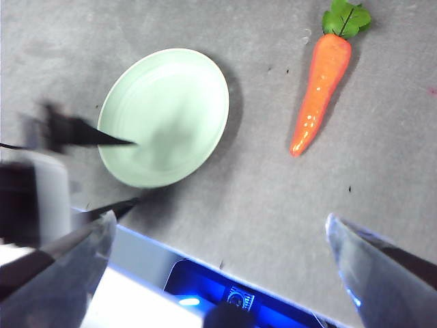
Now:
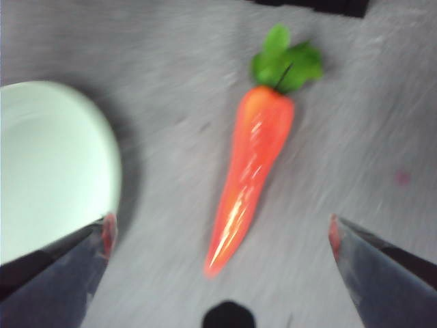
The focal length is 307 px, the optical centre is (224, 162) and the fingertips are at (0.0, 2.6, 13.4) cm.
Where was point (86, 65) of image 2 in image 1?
[205, 41]
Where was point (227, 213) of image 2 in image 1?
[304, 119]
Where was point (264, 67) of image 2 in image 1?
[330, 22]
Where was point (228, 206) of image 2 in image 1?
[305, 114]
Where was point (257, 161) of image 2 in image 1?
[326, 82]
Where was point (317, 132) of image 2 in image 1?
[369, 68]
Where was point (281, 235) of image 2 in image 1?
[343, 134]
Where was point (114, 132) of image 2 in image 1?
[224, 79]
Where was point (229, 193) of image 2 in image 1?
[306, 105]
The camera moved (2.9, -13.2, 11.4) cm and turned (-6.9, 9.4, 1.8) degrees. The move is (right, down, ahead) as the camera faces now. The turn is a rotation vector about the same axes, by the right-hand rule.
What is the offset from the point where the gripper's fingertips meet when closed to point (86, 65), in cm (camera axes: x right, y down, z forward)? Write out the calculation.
Match in image 1: (205, 41)
Lens distortion: small
Corrected for the turn = (205, 41) rotated by (6.9, -9.4, -1.8) degrees = (146, -6)
Parallax in y = -6 − 65 = -71 px
Pixels from centre = -6 − 162 = -168 px
Depth = (focal length × move down − pixels from centre × move ahead) / parallax = (307 × (-13.2) − (-168) × 11.4) / (-71) = (-4052.4 − (-1915.2)) / (-71) = -2137.2 / (-71) = 30.1 cm
Right of the camera ≈ -13.3 cm
Down from the camera ≈ -9.5 cm
Offset = (right, down, depth) − fingertips = (-13.3, -9.5, 30.1) − (0.0, 2.6, 13.4) = (-13.3, -12.1, 16.7) cm
Between the fingers? no
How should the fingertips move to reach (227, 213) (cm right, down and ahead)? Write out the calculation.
Match in image 1: (304, 119)
Lens distortion: small
Corrected for the turn = (304, 119) rotated by (6.9, -9.4, -1.8) degrees = (251, 80)
Parallax in y = 80 − 213 = -133 px
Pixels from centre = 80 − 162 = -82 px
Depth = (focal length × move down − pixels from centre × move ahead) / parallax = (307 × (-13.2) − (-82) × 11.4) / (-133) = (-4052.4 − (-934.8)) / (-133) = -3117.6 / (-133) = 23.4 cm
Right of the camera = (x − centre x) × depth / focal length = (227 − 224) × 23.4 / 307 = 0.2 cm
Down from the camera = (y − centre y) × depth / focal length = (213 − 162) × 23.4 / 307 = 3.9 cm
Offset = (right, down, depth) − fingertips = (0.2, 3.9, 23.4) − (0.0, 2.6, 13.4) = (0.2, 1.3, 10.0) cm
Between the fingers? no
